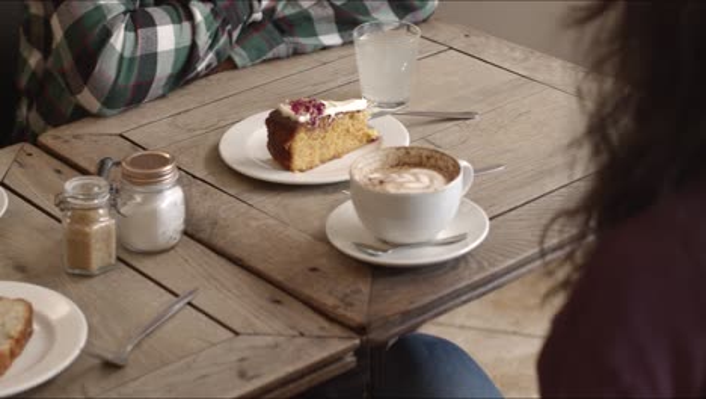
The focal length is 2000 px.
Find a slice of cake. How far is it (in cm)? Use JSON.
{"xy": [317, 132], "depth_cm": 215.1}
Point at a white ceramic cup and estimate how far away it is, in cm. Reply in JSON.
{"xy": [408, 204], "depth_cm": 195.0}
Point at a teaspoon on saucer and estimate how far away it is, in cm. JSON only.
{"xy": [406, 245], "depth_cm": 198.3}
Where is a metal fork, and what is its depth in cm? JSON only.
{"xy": [142, 333], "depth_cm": 184.3}
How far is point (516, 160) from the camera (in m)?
2.190
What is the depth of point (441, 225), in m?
1.978
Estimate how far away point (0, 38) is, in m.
2.581
